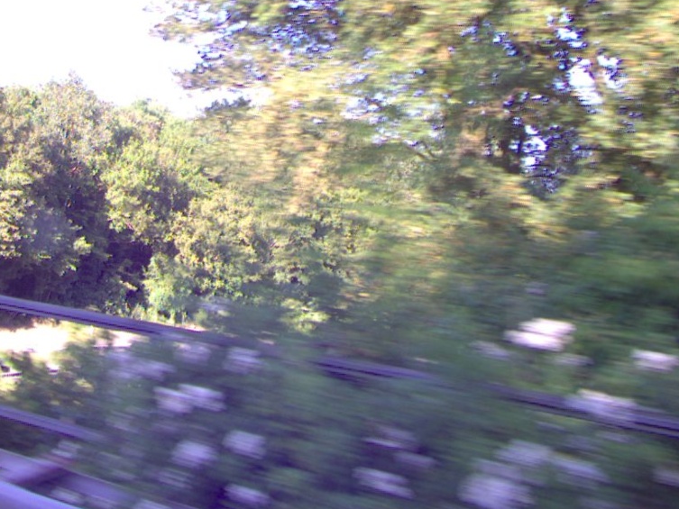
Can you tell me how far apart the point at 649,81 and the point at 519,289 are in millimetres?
2109

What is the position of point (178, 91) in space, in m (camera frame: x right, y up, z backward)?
(-2.87, 2.79, -15.59)

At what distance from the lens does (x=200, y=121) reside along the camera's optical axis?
16195 millimetres

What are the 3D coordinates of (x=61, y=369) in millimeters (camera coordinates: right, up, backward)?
(-2532, -1024, -7846)

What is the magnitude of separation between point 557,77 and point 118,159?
61378mm

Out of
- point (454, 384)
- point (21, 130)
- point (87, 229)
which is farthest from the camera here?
point (87, 229)

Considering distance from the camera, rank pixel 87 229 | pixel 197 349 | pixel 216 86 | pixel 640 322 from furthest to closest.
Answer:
pixel 87 229, pixel 216 86, pixel 640 322, pixel 197 349

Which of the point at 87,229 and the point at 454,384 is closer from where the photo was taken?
the point at 454,384

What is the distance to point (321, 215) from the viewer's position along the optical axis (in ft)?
11.2

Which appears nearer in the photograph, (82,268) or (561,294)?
(561,294)

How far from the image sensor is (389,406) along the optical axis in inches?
142

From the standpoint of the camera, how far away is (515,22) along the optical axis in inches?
140

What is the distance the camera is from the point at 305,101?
9.02 m

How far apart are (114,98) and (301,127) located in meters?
63.2

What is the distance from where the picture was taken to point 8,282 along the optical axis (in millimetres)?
61257

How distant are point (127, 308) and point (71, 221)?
8.28m

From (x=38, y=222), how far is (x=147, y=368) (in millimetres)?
56507

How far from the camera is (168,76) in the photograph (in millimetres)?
15546

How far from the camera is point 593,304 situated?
5.62 metres

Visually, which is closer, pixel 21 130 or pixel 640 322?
pixel 640 322

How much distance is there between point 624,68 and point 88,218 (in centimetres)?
6439

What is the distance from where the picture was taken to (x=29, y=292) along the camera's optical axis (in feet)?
199

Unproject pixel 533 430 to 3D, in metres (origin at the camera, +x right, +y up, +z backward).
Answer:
(0.70, -0.63, -3.58)
